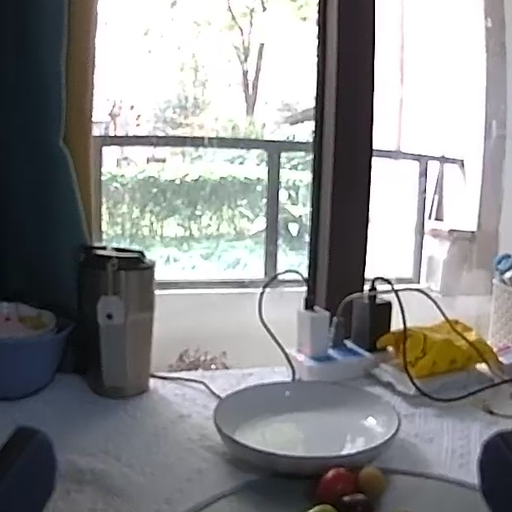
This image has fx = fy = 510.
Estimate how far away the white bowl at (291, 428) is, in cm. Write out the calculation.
Real size ≈ 17.3 cm
Edges: (216, 428), (398, 428)
Size in the image = 398 − 216 = 182 px
Depth = focal length × real size ÷ size in the image = 510 × 17.3 ÷ 182 = 48.5 cm
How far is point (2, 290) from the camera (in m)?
0.613
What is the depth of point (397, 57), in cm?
208.5
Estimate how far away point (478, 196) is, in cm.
230.7
